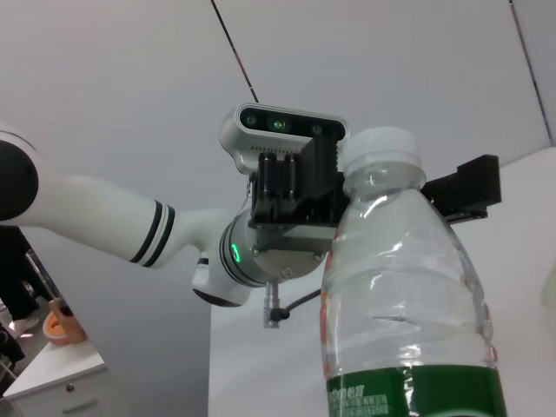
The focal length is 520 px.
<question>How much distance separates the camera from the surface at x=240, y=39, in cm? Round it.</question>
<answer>Approximately 76 centimeters</answer>
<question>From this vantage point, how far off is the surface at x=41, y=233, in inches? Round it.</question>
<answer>Approximately 31 inches</answer>
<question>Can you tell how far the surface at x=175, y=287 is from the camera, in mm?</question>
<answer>Approximately 835 millimeters</answer>
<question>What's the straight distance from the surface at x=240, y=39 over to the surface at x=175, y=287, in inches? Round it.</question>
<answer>Approximately 15 inches</answer>
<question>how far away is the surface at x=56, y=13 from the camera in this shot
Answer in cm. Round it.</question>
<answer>Approximately 72 centimeters</answer>
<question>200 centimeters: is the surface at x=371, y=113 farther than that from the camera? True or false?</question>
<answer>False</answer>
